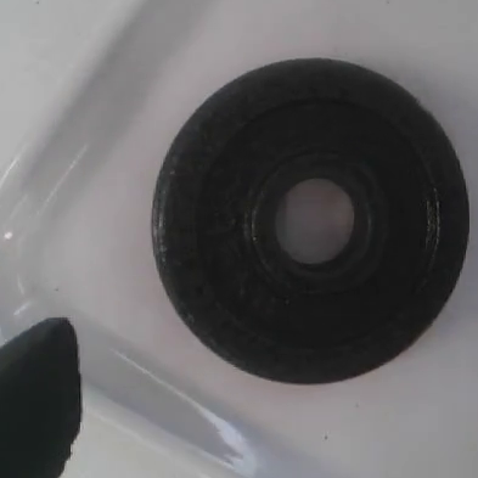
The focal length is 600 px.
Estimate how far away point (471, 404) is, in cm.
20.0
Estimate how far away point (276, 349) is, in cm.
17.2
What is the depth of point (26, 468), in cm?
9.8
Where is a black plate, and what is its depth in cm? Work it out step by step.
Position in the image: (311, 218)
Endpoints: (196, 335), (422, 108)
Apparent span = √((422 − 196)² + (335 − 108)²) = 320 px
Actual span ≈ 9.3 cm
Distance from the camera = focal length × actual span / apparent span = 600 × 9.3 / 320 = 17.4 cm
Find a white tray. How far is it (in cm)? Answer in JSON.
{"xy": [10, 264], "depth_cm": 17.0}
